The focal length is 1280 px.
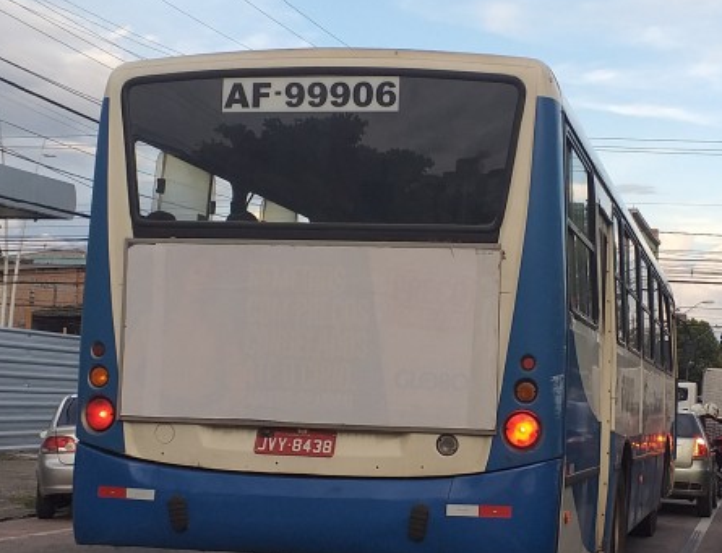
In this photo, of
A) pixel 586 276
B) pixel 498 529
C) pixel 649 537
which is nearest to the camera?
pixel 498 529

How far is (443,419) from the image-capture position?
22.9ft

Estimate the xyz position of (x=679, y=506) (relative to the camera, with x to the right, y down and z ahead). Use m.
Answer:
(5.55, 4.02, 22.28)

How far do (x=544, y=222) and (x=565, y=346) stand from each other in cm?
72

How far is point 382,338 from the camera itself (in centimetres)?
714

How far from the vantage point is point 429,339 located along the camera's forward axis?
709 centimetres

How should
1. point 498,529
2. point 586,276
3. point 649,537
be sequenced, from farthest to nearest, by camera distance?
point 649,537
point 586,276
point 498,529

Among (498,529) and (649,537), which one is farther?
(649,537)

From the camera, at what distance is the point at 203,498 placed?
712cm

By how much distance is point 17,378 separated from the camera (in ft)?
83.0

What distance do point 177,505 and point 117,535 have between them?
16.3 inches

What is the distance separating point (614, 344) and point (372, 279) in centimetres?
347

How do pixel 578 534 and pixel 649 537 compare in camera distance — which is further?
pixel 649 537

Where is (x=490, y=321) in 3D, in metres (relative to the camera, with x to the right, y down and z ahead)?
(0.72, 0.25, 7.07)

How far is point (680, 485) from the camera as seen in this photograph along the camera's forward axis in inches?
787

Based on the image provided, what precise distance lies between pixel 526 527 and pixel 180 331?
226 cm

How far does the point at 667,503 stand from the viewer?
22638 mm

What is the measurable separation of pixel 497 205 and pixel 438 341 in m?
0.85

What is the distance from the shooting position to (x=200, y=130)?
773 centimetres

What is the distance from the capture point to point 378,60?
7531mm

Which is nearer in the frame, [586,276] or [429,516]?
[429,516]

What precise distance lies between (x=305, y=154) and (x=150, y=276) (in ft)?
3.81

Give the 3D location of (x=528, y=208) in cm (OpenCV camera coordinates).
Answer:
(94, -38, 720)
